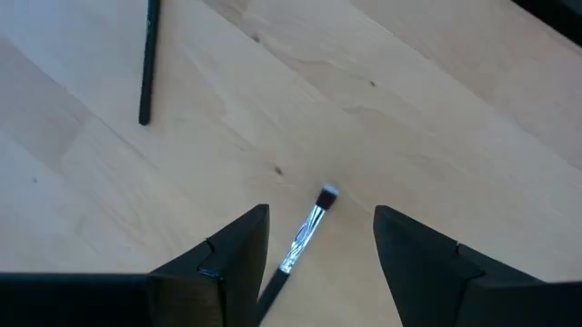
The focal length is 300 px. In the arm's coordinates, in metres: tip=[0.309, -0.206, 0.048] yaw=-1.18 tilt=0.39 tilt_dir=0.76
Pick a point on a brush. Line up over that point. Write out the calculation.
Brush: at (305, 233)
Where the gripper would land: (327, 202)
Error right in the image ≈ -0.013 m
Error up in the image ≈ -0.018 m
Image right, in the arm's axes = (cos(yaw), sin(yaw)) = (cos(-1.18), sin(-1.18)) = (0.381, -0.925)
Image up, in the arm's axes = (-sin(yaw), cos(yaw)) = (0.925, 0.381)
Move = error right · image right + error up · image up = -0.013 · (0.381, -0.925) + (-0.018) · (0.925, 0.381) = (-0.022, 0.005) m
New position = tip + move = (0.309, -0.206) + (-0.022, 0.005) = (0.287, -0.201) m
Length of the move = √((-0.022)² + 0.005²) = 0.023 m
Lined up before the move (within 0.02 m)? 0.023 ≥ 0.02, so no
